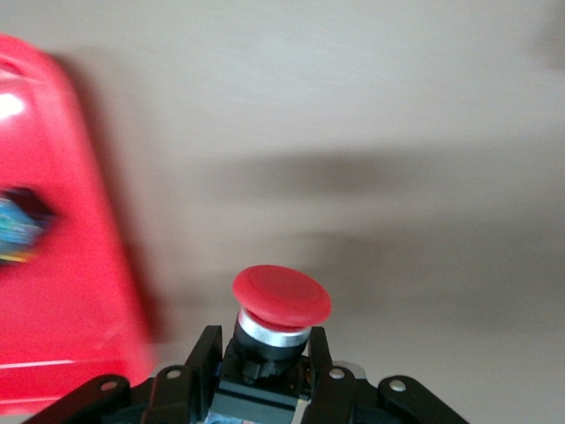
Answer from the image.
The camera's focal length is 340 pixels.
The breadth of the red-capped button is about 1.5 inches.
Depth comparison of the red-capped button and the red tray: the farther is the red tray.
